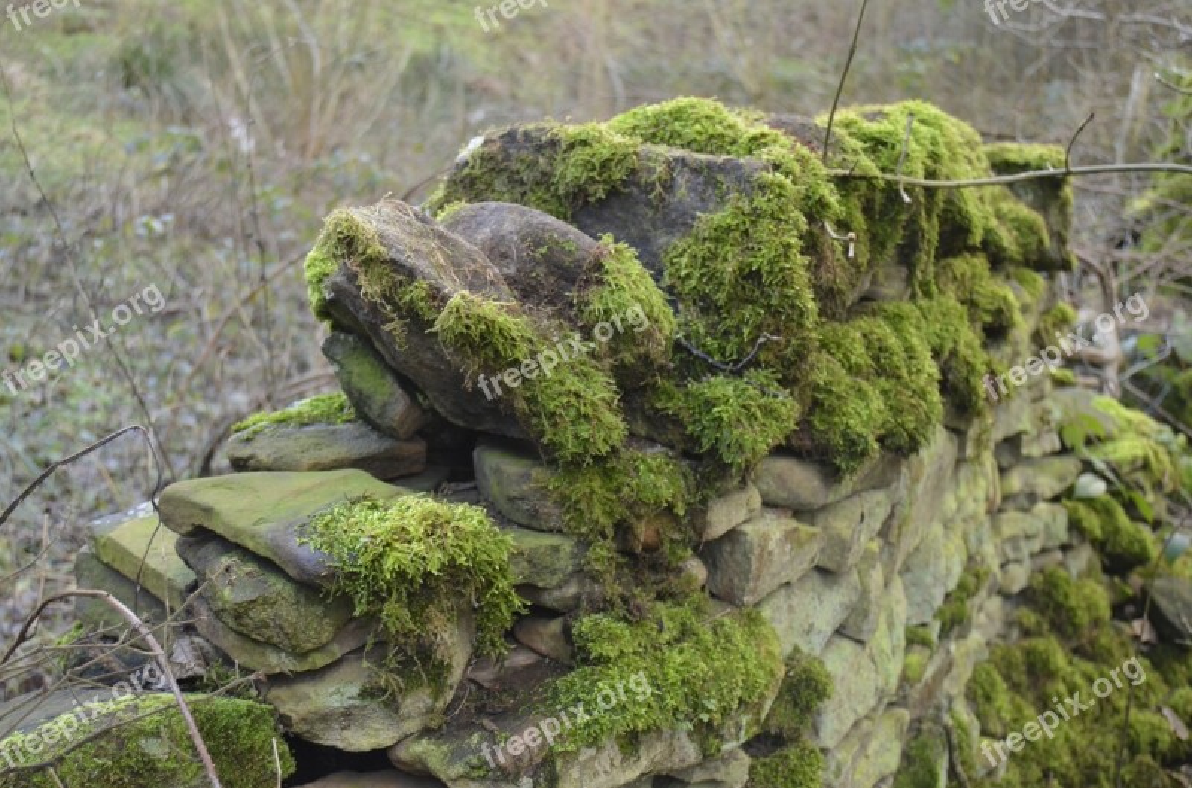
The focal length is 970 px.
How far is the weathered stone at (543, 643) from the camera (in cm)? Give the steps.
Opposite edges: (513, 636), (570, 636)
Physical size ≈ 14.5 cm
Apparent size = 570 - 513 = 57 px
Distance from the camera = focal length × physical size / apparent size = 970 × 14.5 / 57 = 246.8 cm
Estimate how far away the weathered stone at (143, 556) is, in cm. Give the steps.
Opposite edges: (95, 524), (190, 590)
Physical size ≈ 31.2 cm
Apparent size = √((190 - 95)² + (590 - 524)²) = 116 px
Distance from the camera = focal length × physical size / apparent size = 970 × 31.2 / 116 = 260.9 cm
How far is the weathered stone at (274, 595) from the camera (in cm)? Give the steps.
Opposite edges: (175, 545), (344, 628)
Physical size ≈ 41.6 cm
Apparent size = √((344 - 175)² + (628 - 545)²) = 188 px
Distance from the camera = focal length × physical size / apparent size = 970 × 41.6 / 188 = 214.6 cm
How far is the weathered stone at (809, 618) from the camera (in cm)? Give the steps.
Opposite edges: (776, 633), (859, 584)
Physical size ≈ 30.7 cm
Apparent size = √((859 - 776)² + (633 - 584)²) = 96 px
Distance from the camera = focal length × physical size / apparent size = 970 × 30.7 / 96 = 310.2 cm
